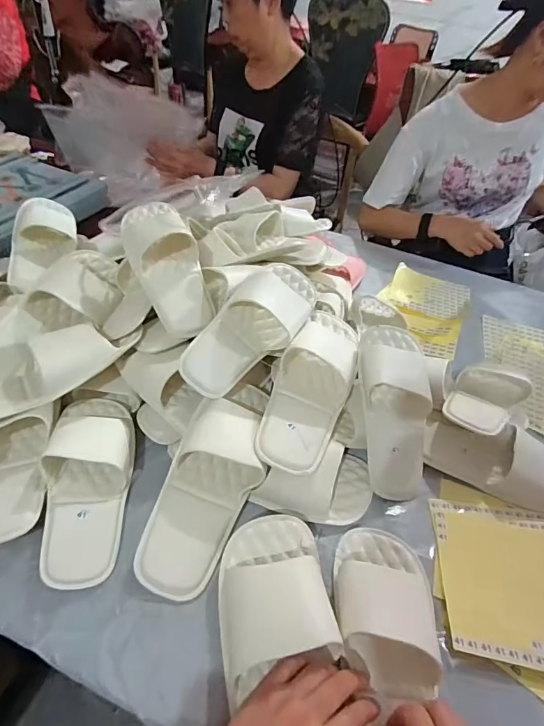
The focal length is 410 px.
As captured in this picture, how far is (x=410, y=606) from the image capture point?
0.428m

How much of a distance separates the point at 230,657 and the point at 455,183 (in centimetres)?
103.7

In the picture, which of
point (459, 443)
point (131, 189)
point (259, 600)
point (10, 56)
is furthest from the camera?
point (10, 56)

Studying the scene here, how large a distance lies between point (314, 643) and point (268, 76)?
1.274 m

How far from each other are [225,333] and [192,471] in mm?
183

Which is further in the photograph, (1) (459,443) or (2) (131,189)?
(2) (131,189)

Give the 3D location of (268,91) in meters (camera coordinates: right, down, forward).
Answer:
(-0.009, -0.747, 1.115)

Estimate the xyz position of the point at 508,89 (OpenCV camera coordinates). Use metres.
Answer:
(0.507, -0.586, 0.871)

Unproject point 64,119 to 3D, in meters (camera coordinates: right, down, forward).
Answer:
(-0.436, -0.512, 0.853)

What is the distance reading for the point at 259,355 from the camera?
56.1 cm

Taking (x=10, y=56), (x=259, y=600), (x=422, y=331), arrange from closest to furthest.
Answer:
(x=259, y=600)
(x=422, y=331)
(x=10, y=56)

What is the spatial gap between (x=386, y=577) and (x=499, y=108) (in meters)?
0.998

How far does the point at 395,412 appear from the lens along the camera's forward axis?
1.819 feet

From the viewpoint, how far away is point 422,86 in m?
1.180

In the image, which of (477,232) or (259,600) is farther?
(477,232)

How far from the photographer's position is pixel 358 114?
2362 millimetres

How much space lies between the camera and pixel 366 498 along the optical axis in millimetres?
520

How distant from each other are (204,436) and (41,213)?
0.562 metres

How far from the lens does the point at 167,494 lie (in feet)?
1.585

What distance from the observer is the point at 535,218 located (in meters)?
1.298

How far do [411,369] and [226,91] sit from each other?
1.048 metres

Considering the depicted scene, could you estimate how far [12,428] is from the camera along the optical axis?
0.538 metres

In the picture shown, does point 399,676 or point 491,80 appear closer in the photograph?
point 399,676
